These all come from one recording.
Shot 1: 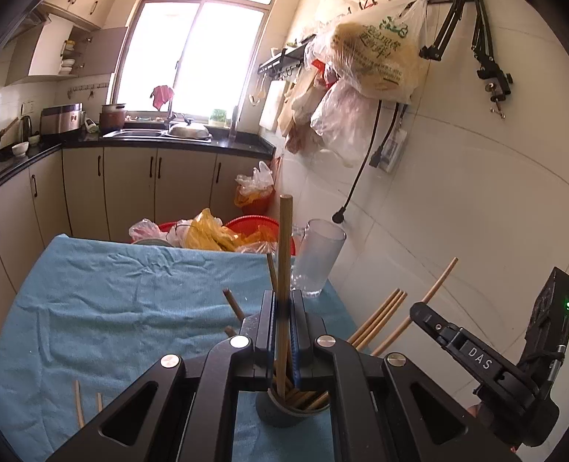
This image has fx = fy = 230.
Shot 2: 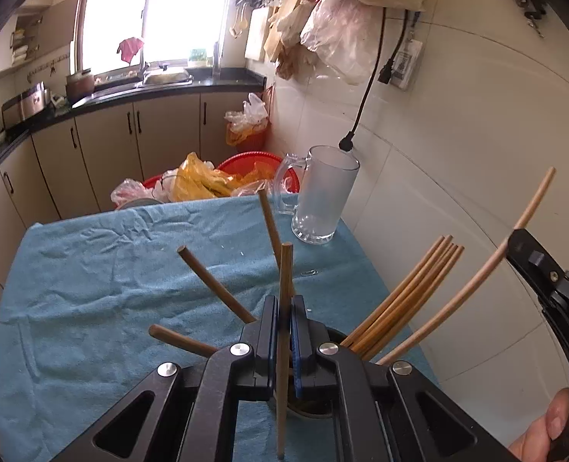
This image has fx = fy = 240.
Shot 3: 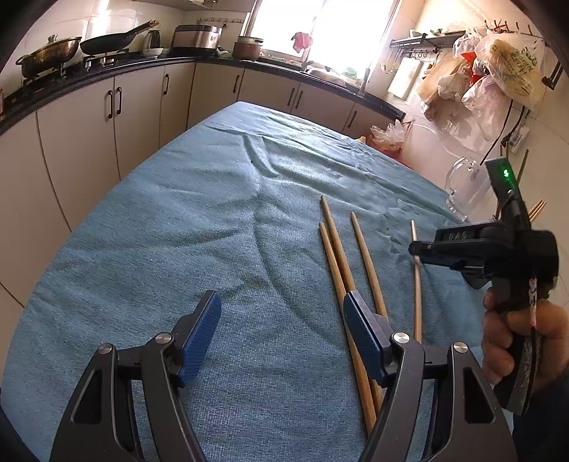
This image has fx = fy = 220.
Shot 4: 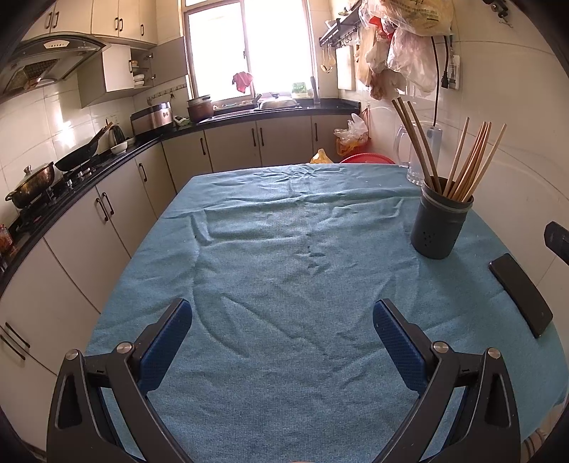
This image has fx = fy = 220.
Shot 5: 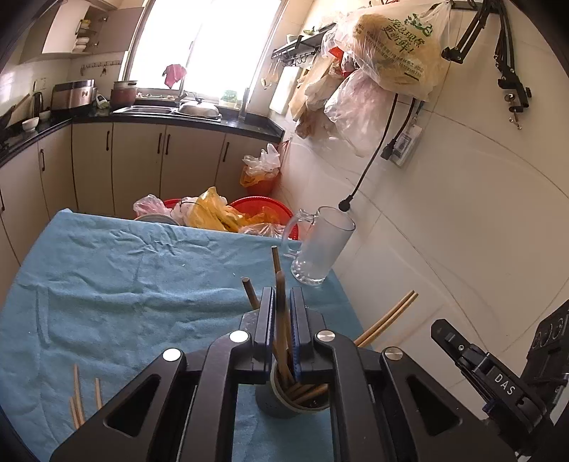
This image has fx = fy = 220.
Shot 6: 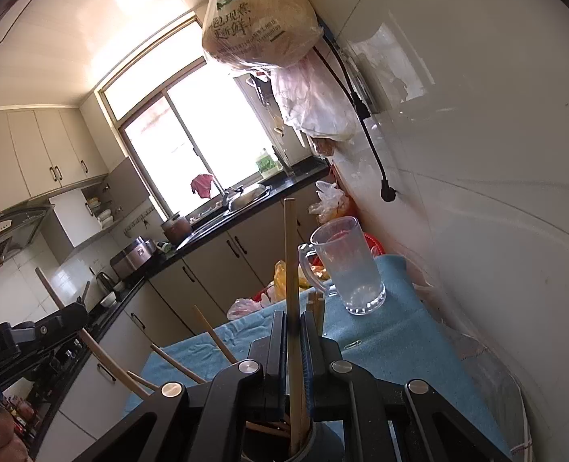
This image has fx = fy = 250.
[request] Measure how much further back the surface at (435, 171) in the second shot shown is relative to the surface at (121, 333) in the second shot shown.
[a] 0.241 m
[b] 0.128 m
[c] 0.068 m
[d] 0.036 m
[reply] b
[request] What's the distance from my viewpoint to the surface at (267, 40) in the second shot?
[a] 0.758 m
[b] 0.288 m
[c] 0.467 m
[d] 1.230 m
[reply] a
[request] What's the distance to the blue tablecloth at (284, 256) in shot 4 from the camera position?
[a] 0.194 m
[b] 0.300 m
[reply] b
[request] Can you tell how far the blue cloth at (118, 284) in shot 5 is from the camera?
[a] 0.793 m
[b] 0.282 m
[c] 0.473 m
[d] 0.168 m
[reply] b
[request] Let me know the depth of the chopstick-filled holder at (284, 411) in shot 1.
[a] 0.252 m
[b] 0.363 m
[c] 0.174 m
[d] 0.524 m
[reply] c
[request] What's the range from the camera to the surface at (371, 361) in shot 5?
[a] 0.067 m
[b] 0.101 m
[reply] a
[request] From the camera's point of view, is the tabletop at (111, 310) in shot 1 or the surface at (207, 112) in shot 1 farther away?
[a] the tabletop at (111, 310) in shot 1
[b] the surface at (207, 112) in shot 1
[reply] b
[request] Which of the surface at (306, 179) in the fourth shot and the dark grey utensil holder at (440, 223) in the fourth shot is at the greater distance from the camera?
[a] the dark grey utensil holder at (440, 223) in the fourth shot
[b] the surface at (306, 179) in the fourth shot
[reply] b
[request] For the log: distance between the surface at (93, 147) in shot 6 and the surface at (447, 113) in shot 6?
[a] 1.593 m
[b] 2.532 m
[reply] b
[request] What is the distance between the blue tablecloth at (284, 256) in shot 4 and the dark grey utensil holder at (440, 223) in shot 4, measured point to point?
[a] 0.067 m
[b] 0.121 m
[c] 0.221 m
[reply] c
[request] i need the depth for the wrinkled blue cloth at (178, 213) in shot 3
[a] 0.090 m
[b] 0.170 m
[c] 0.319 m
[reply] b
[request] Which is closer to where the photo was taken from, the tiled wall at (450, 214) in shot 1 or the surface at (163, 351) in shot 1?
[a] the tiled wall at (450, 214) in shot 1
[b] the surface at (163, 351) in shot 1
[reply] b
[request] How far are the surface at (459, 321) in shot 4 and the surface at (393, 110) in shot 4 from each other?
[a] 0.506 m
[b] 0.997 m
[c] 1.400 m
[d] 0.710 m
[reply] b
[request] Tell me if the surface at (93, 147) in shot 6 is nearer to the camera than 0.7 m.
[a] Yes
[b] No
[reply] b
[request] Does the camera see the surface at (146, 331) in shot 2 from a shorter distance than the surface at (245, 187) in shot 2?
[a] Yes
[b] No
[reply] a
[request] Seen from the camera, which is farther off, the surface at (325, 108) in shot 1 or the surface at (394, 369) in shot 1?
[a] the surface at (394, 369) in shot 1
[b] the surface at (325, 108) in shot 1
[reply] b
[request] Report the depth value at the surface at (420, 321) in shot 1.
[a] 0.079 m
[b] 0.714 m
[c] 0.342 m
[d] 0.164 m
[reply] d
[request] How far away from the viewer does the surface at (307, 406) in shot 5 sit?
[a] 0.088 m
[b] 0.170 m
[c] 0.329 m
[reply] b
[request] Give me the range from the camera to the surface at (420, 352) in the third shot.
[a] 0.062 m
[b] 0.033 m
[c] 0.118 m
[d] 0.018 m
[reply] a
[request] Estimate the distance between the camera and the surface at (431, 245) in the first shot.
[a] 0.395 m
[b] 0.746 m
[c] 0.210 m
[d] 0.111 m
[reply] a
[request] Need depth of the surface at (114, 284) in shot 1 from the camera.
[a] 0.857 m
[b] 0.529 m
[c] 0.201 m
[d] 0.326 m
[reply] d
